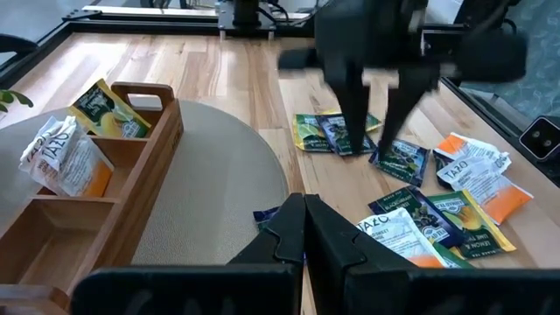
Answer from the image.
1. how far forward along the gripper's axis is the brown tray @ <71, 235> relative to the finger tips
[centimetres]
11.1 cm
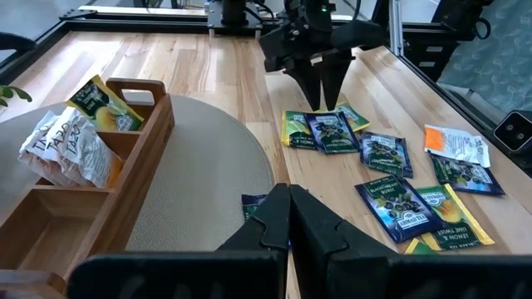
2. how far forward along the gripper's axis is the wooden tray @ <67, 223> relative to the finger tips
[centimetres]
11.1 cm
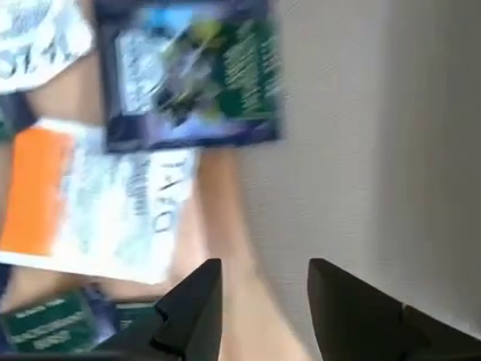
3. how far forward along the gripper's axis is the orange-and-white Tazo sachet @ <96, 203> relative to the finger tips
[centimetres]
6.4 cm
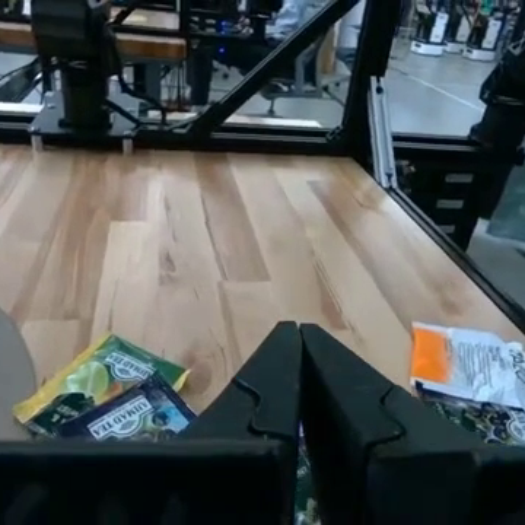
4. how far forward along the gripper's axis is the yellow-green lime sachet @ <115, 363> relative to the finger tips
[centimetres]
14.3 cm
